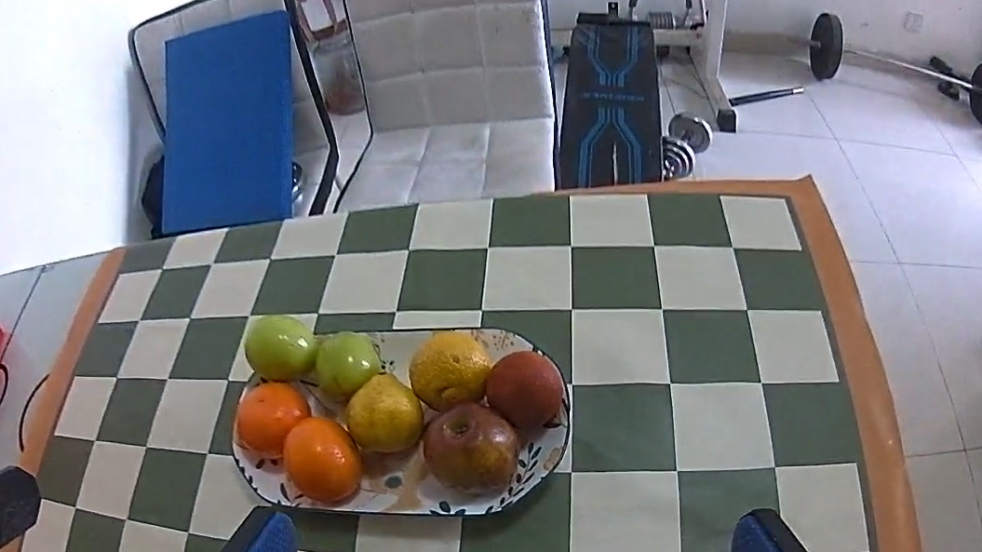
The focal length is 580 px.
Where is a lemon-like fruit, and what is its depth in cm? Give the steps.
Location: (450, 368)
Edges: (410, 380), (489, 357)
Apparent size = sqrt((489 - 410)^2 + (380 - 357)^2) = 82 px
True size: about 5.9 cm
Depth = focal length * true size / apparent size = 580 * 5.9 / 82 = 41.7 cm
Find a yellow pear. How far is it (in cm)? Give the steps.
Location: (382, 413)
Edges: (363, 385), (406, 450)
Apparent size = sqrt((406 - 363)^2 + (450 - 385)^2) = 78 px
True size: about 5.5 cm
Depth = focal length * true size / apparent size = 580 * 5.5 / 78 = 40.9 cm
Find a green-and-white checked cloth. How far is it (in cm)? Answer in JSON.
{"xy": [664, 466], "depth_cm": 40.8}
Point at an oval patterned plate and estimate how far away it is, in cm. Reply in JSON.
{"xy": [548, 466], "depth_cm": 39.0}
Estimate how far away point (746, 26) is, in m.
1.918
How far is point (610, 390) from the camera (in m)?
0.446
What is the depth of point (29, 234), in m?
0.725
